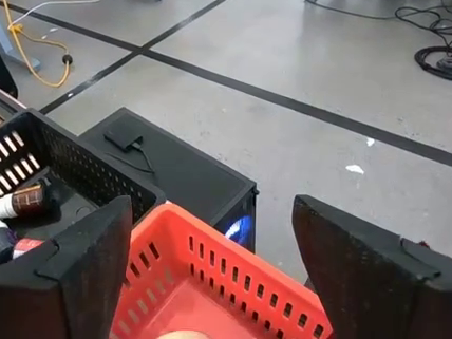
Sharing only one half of the picture, right or left, which half would mostly leave out the black basket at x=26, y=152?
Answer:
right
If a grasp were aimed at the exact centre of this view, on which side of the gripper would the black basket at x=26, y=152 be, right or left?
Answer:
left
